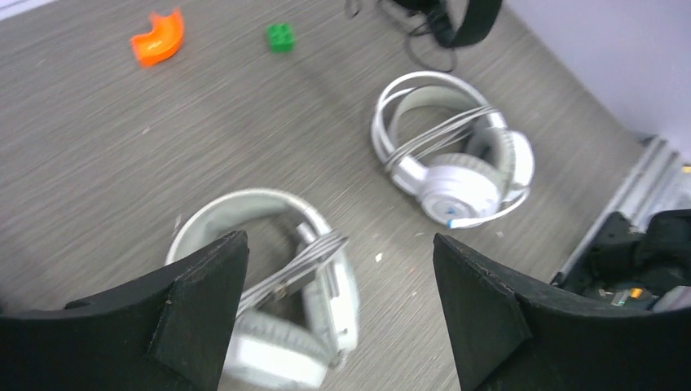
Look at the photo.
* **measured fingertip distance to the white over-ear headphones at column 471, row 187 (centimeters):** 29
* **gripper advance to level with the green block (centimeters):** 41
* **the green block horizontal offset from tool tip (centimeters):** left by 9
